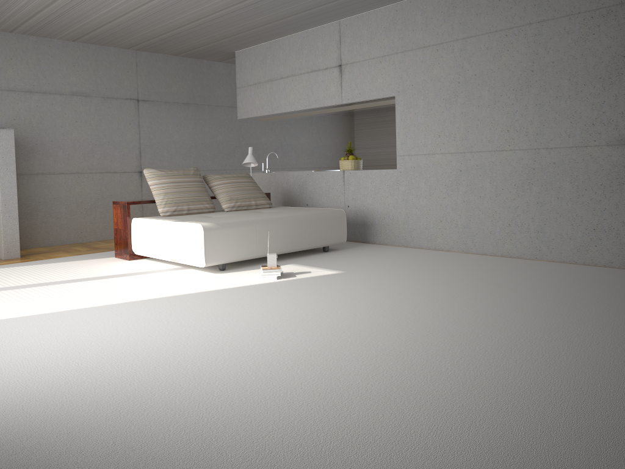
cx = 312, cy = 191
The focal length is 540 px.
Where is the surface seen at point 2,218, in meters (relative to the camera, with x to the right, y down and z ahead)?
(-3.96, 0.35, 6.88)

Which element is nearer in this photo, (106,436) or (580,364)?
(106,436)

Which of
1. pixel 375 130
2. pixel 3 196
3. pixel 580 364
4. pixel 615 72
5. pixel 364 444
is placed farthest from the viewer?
pixel 375 130

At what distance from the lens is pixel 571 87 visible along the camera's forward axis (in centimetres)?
543

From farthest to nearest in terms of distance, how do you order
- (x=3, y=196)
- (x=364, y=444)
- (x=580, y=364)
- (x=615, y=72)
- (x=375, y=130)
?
1. (x=375, y=130)
2. (x=3, y=196)
3. (x=615, y=72)
4. (x=580, y=364)
5. (x=364, y=444)

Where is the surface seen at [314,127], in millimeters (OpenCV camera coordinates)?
(48, -1427, 12041)

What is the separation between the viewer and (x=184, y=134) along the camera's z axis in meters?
9.77

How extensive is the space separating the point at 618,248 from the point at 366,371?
143 inches

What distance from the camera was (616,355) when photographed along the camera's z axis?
286 cm

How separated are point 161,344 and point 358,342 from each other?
3.91 feet

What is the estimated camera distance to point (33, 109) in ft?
26.3

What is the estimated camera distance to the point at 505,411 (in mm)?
2245

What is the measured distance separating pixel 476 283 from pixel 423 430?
278cm

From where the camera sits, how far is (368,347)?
3113mm

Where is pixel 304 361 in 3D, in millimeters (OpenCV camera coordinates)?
(-44, 918, 2905)

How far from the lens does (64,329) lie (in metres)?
3.66

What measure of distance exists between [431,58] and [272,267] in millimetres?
3290

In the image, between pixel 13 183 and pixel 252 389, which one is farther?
pixel 13 183

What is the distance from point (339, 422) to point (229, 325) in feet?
5.19

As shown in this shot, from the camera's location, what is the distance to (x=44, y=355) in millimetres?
3142

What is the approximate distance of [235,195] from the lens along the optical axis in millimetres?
7203

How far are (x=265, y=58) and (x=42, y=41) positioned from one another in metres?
3.37

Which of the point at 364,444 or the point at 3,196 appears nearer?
the point at 364,444
